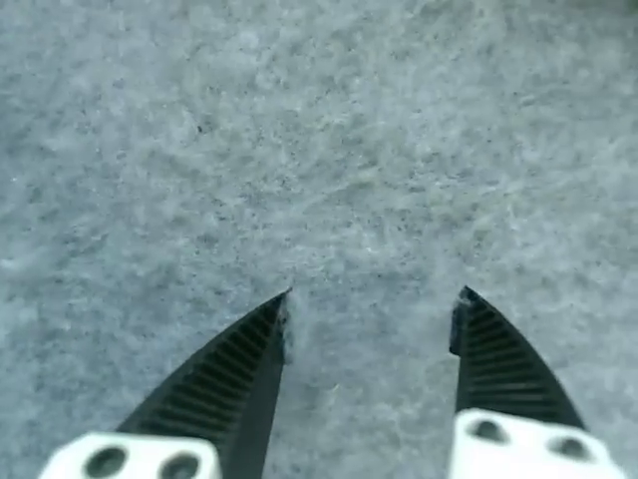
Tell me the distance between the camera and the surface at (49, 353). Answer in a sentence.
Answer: It's about 14 cm away.
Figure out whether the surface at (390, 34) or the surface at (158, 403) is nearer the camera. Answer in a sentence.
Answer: Pretty sure it's the surface at (158, 403).
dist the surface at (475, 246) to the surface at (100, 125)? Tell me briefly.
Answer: roughly 12 cm
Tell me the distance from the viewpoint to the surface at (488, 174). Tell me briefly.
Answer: About 13 cm from the camera.
